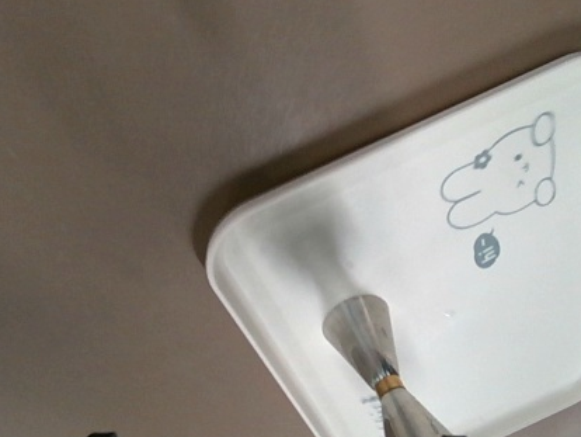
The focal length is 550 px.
Camera-to-tray seen at <533, 200> range? Tell me briefly.
29.1 centimeters or so.
Tell me the distance from the camera to pixel <32, 99>. Answer in a sentence.
The camera is 20.3 centimeters from pixel <32, 99>.
Find the depth of pixel <194, 7>. Tell me briefly.
Estimated at 19.9 centimeters.
Camera-to-pixel <438, 90> range? Tell me briefly.
Maybe 24.1 centimeters.
